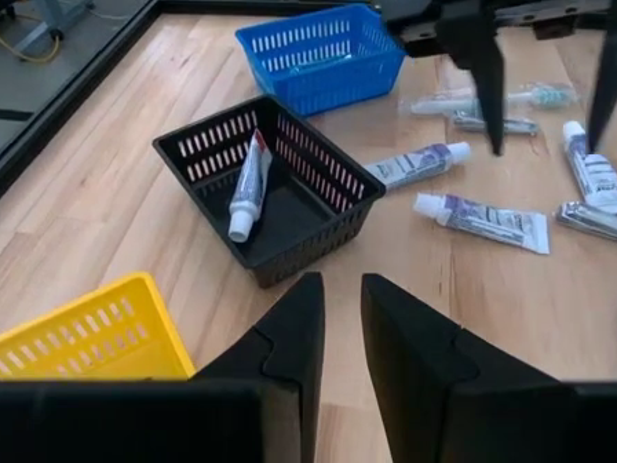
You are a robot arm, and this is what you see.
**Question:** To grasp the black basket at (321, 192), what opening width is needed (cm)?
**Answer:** 11 centimetres

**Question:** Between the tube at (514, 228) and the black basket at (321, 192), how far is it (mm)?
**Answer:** 150 millimetres

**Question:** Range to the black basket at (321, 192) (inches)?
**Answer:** 14 inches

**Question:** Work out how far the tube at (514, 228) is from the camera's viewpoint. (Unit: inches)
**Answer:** 13 inches

